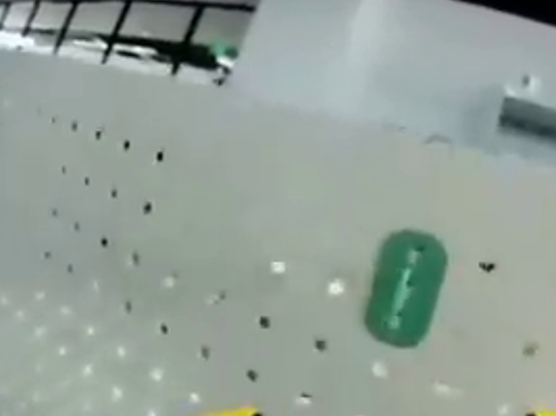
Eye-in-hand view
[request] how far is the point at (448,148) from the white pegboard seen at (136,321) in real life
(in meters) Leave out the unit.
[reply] 0.17
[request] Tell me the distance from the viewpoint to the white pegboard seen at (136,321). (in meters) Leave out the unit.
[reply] 0.21
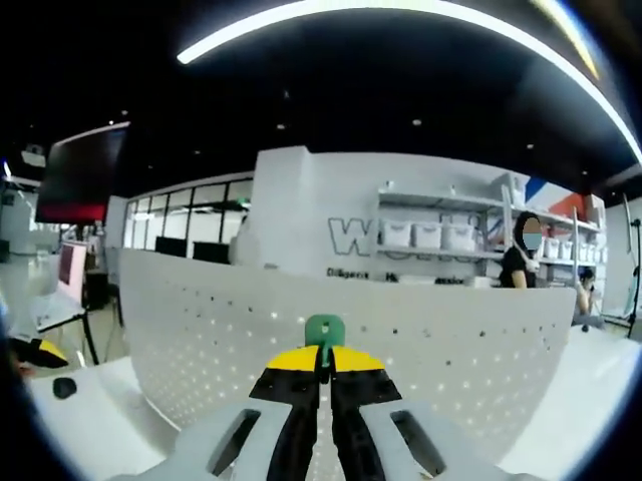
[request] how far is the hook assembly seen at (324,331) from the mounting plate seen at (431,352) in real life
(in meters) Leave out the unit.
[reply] 0.09
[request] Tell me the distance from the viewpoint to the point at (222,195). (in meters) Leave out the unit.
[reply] 3.62
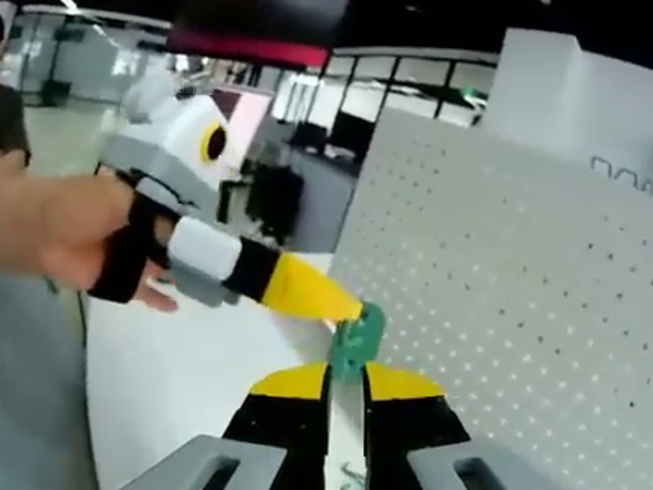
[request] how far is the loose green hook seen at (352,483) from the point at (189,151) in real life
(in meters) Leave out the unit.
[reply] 0.35
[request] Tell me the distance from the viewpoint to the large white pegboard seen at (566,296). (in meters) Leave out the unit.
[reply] 0.23
